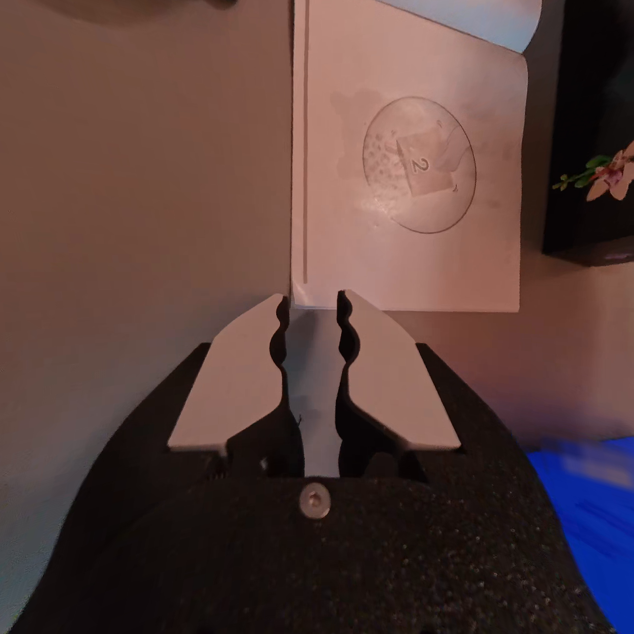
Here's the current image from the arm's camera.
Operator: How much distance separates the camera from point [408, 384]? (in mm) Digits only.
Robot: 78
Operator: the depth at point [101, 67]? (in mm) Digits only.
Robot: 129
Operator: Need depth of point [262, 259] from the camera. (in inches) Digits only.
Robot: 6.0
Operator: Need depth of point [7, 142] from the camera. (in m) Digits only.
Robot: 0.119
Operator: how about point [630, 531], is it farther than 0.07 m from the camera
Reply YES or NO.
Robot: YES
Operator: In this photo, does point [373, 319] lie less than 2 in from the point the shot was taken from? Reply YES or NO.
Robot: NO
